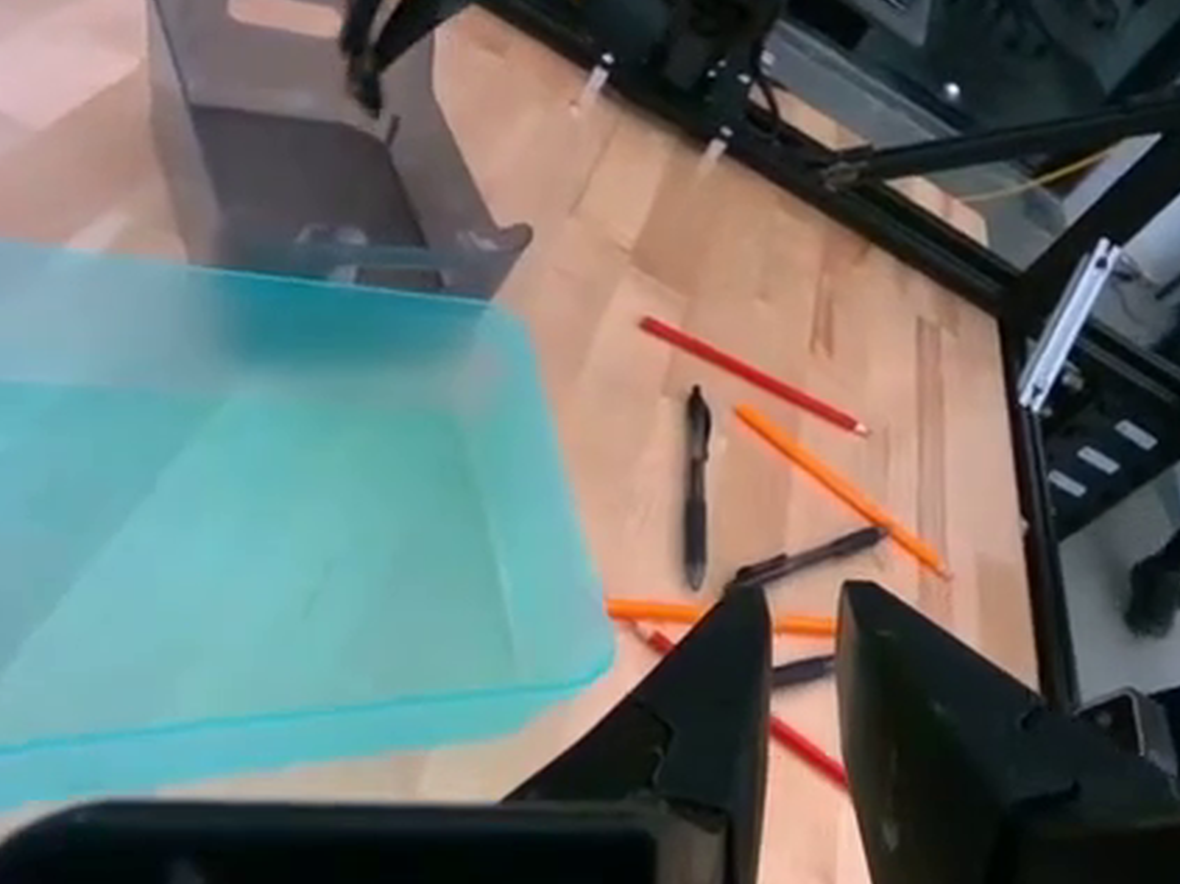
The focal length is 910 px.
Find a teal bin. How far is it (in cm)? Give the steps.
Location: (193, 550)
Endpoints: (206, 271), (206, 776)
Span in the image = 776 - 271 = 505 px
Actual span ≈ 18.8 cm
Depth = focal length * actual span / span in the image = 910 * 18.8 / 505 = 33.9 cm
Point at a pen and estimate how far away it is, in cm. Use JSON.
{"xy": [696, 400], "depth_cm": 54.0}
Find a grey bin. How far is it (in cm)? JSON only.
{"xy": [330, 193], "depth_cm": 49.4}
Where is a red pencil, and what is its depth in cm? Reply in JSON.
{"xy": [656, 327], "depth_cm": 56.4}
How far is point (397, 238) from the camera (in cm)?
50.0
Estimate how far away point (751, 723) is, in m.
0.071
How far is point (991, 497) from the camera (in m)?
0.649
